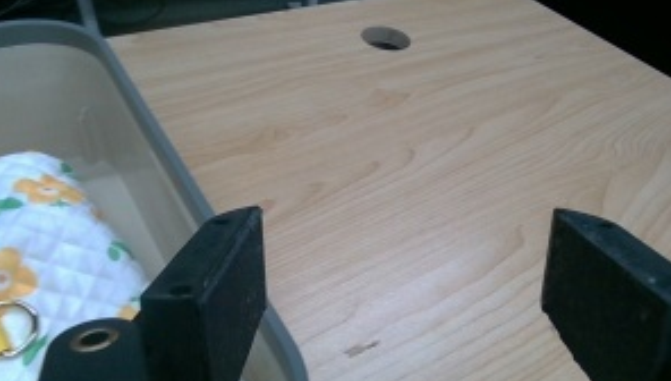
(1) Estimate the camera's range to point (60, 236). Tell me briefly.
Solution: 0.226 m or so.
(2) How far back from the lens is point (71, 80)? Tell me briefly.
Solution: About 0.282 m from the camera.
(3) Give me the range from the camera to point (479, 359). Tell me briefly.
Solution: 0.248 m, roughly.
